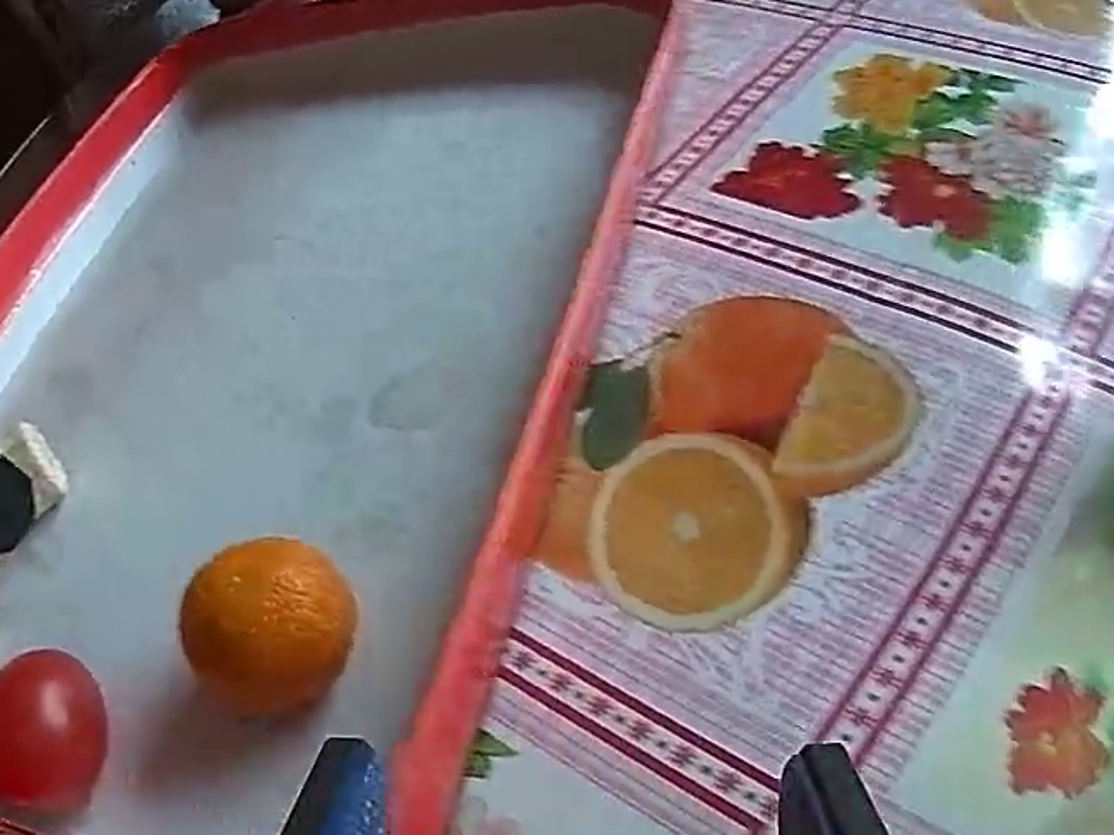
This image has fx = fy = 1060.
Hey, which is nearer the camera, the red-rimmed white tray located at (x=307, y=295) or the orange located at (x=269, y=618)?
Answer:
orange
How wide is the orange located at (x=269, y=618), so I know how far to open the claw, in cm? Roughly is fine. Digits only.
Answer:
3
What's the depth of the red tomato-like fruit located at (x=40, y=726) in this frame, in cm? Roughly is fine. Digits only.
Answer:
19
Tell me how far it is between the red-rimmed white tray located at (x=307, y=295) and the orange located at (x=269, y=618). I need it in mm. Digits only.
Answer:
130
